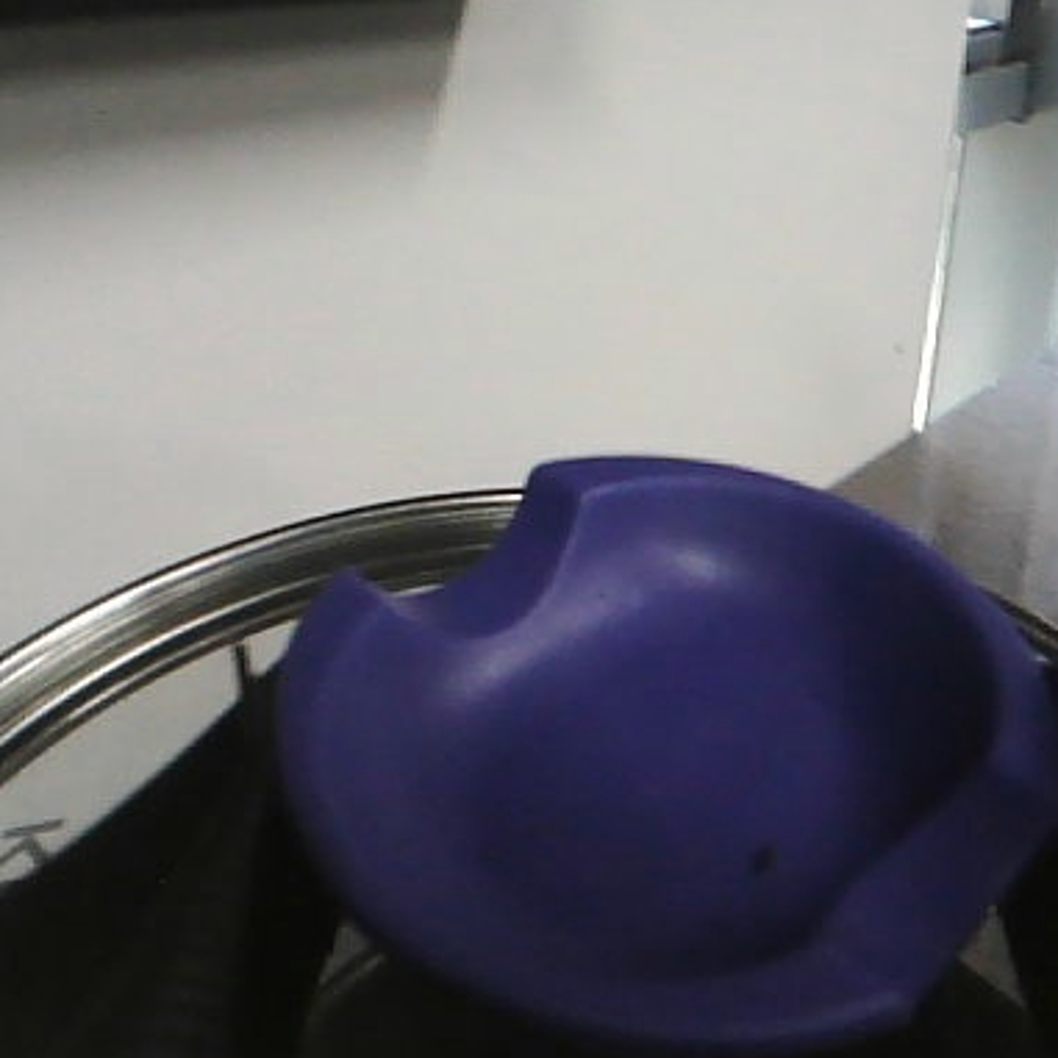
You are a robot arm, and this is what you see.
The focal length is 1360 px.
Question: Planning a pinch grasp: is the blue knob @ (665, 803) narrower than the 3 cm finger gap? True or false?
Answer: False.

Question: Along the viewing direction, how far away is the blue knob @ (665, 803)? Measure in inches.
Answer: I'd say 4.5 in.

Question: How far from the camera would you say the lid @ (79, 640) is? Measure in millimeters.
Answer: The depth is 183 mm.

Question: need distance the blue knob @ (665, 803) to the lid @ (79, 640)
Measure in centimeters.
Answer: I'd say 10.5 cm.

